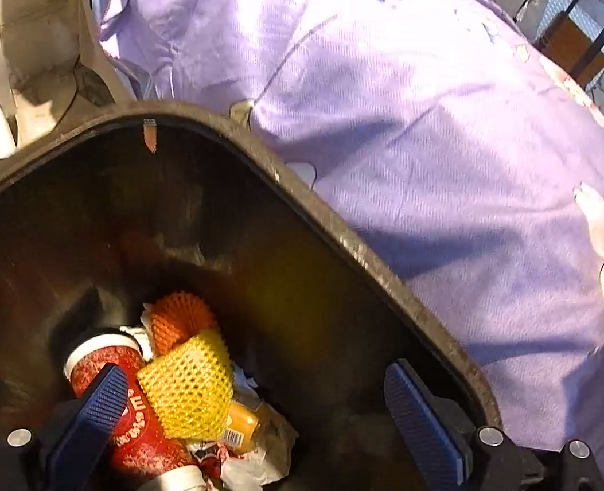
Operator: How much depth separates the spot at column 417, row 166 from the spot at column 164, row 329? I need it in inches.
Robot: 5.1 inches
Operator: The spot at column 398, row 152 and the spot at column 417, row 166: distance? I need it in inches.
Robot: 0.5 inches
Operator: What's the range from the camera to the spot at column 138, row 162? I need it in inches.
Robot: 7.5 inches
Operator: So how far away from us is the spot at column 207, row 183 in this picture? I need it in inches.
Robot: 7.8 inches
